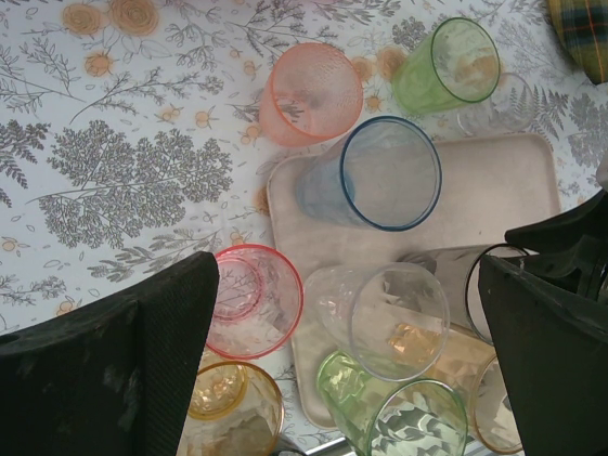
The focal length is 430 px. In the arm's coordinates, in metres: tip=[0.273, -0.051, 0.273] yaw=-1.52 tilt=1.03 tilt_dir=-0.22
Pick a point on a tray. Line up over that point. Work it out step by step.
Tray: pixel (500, 180)
Spot straight below the gripper: (239, 255)
Gap right in the image ≈ 0.319 m
Gap up in the image ≈ 0.090 m
Image right, in the arm's axes = (cos(yaw), sin(yaw)) = (cos(-1.52), sin(-1.52)) = (0.051, -0.999)
Image up, in the arm's axes = (-sin(yaw), cos(yaw)) = (0.999, 0.051)
Move = gap right × image right + gap up × image up = 0.319 × (0.051, -0.999) + 0.090 × (0.999, 0.051) = (0.106, -0.314) m
Target = tip + move = (0.273, -0.051) + (0.106, -0.314) = (0.379, -0.365) m
Distance to move = √(0.106² + (-0.314)²) = 0.331 m
Lined up before the move (within 0.02 m)? 0.331 ≥ 0.02, so no
